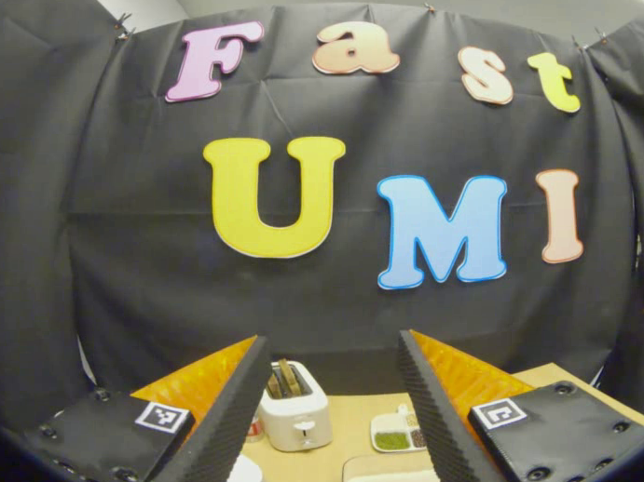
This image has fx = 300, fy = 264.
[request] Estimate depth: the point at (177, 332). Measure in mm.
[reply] About 711 mm
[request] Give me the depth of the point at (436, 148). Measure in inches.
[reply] About 25.9 in
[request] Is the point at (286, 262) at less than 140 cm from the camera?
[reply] Yes
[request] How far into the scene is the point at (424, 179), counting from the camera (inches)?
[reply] About 26.3 in
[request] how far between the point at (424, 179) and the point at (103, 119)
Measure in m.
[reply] About 0.968 m
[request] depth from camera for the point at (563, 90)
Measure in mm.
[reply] About 592 mm
